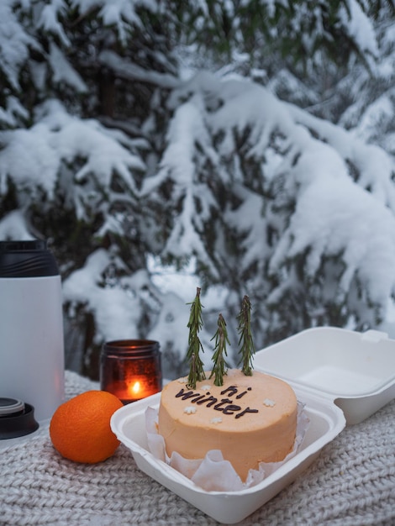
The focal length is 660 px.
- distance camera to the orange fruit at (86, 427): 23.5 inches
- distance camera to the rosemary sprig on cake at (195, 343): 23.4 inches
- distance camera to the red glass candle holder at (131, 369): 27.9 inches
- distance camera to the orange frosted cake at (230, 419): 21.1 inches
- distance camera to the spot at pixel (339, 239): 36.8 inches
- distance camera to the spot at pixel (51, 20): 37.7 inches
